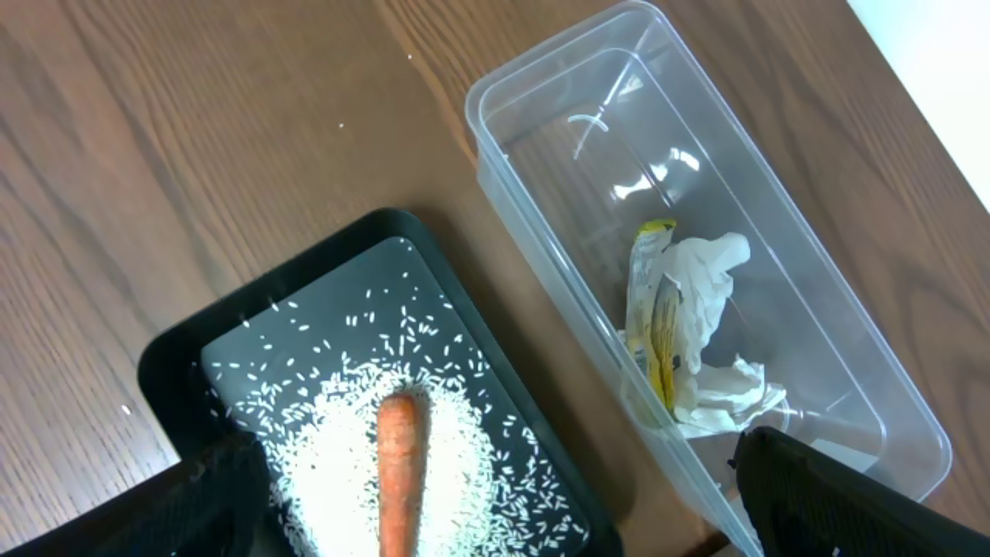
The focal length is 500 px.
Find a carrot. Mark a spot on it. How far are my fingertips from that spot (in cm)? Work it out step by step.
Where the fingertips would meet: pixel (492, 457), depth ≈ 9.5 cm
Carrot: pixel (399, 430), depth ≈ 31.1 cm
Forward = object depth - fingertip depth = 31.1 - 9.5 = 21.6 cm
Right of the fingertips ≈ -6.0 cm
Down from the fingertips ≈ 6.0 cm
Straight-line distance = sqrt(forward^2 + right^2 + down^2) = sqrt(21.6^2 + (-6.0)^2 + 6.0^2) = 23.2 cm
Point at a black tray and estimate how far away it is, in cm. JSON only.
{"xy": [177, 378], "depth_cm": 31.4}
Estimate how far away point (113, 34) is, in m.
0.345
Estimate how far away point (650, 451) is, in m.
0.353
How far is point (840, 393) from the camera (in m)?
0.322
